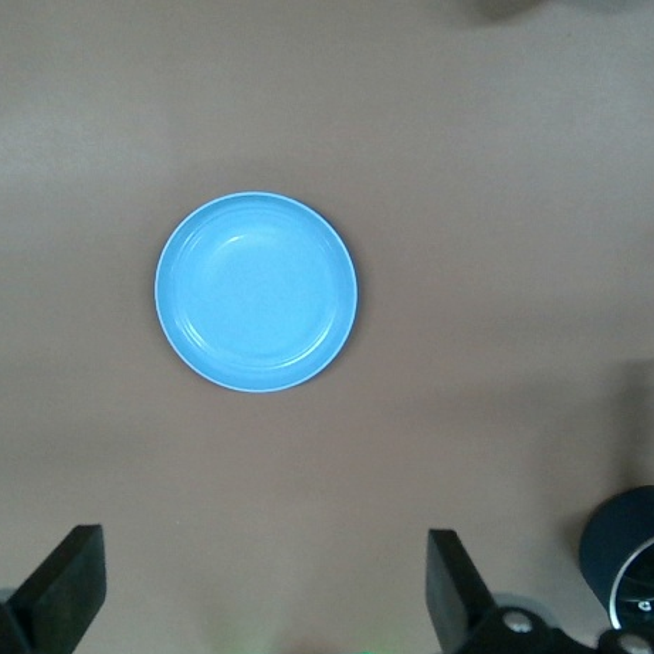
**how far to the blue plate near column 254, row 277 from the fingertips
In cm, please. Round it.**
Approx. 41 cm.

